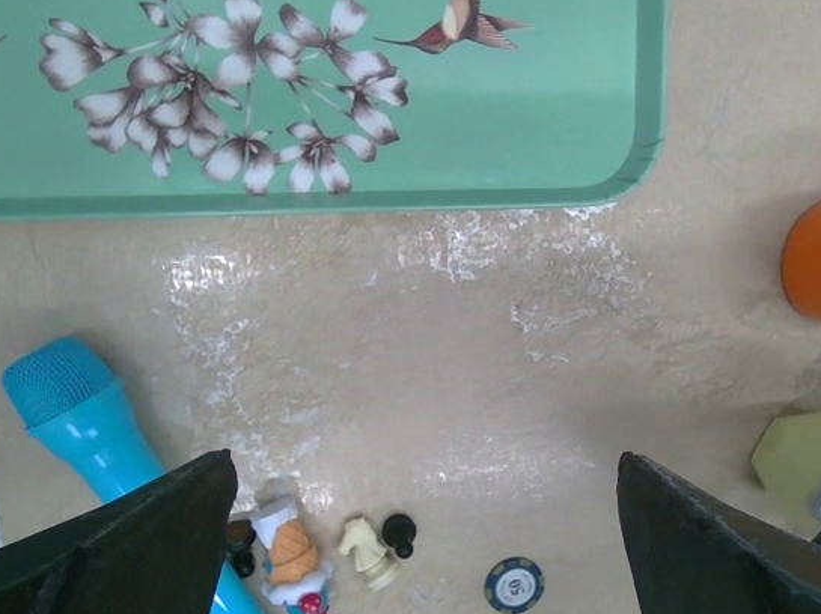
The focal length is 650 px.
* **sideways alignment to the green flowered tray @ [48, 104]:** left 196 mm
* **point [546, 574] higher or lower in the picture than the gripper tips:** lower
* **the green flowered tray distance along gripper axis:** 227 mm
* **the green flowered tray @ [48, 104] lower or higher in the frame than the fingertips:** higher
